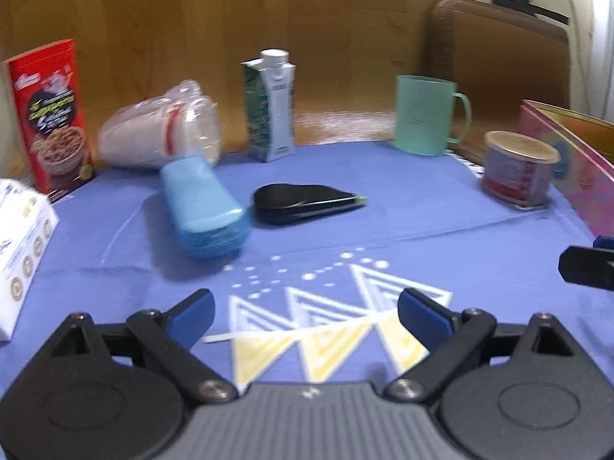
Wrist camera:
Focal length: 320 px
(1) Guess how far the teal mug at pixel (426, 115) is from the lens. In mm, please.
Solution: 372 mm.
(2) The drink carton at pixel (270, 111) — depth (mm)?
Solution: 344 mm.
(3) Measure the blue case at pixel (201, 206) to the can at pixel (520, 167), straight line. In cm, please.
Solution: 28.3 cm.
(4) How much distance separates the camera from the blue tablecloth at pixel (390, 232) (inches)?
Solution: 9.6 in.
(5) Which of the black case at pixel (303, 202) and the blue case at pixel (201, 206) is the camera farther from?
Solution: The black case.
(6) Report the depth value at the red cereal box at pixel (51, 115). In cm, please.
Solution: 26.2 cm.
